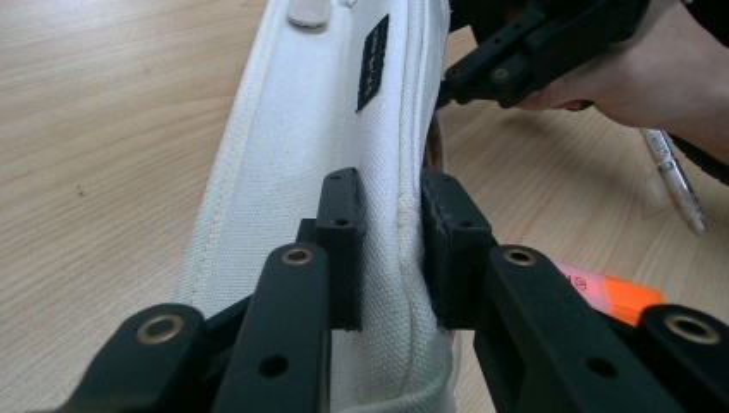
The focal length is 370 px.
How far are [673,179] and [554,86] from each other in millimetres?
169

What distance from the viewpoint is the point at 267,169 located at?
18.3 centimetres

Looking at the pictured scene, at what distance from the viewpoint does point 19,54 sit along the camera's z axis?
0.605 ft

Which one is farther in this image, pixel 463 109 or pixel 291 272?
pixel 463 109

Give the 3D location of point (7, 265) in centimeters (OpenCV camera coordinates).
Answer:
(-13.4, 2.2, 13.9)

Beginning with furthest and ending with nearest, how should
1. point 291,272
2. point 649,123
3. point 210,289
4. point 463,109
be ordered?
1. point 463,109
2. point 649,123
3. point 210,289
4. point 291,272

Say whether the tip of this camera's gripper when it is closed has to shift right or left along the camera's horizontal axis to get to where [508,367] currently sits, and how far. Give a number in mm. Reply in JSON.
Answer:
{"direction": "right", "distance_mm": 17}

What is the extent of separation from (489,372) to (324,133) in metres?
0.147

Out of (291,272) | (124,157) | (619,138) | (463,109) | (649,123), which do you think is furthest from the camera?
(619,138)

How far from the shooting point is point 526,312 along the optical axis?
0.060 metres

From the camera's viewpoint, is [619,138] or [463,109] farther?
[619,138]

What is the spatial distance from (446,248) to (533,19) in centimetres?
13.6

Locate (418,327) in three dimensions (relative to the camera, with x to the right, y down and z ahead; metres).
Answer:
(0.012, 0.028, 0.086)

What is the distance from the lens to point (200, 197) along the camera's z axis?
0.570 ft

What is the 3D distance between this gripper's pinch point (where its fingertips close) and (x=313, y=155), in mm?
90

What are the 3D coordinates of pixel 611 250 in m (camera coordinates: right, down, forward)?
(0.155, 0.027, 0.232)

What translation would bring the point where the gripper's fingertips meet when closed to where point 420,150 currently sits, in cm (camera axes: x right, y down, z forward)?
(0.7, -1.9, 0.2)

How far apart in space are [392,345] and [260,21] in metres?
0.234

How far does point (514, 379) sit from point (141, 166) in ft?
0.577

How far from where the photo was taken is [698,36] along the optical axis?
18.4 cm

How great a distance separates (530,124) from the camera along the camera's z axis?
27.3cm

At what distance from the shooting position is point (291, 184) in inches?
7.09

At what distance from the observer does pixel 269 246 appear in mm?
164

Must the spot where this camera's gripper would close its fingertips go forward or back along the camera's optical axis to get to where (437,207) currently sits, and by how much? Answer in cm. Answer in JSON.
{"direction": "back", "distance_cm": 2.0}

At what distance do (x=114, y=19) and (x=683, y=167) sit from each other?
1.378 feet

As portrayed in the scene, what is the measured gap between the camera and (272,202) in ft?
0.573
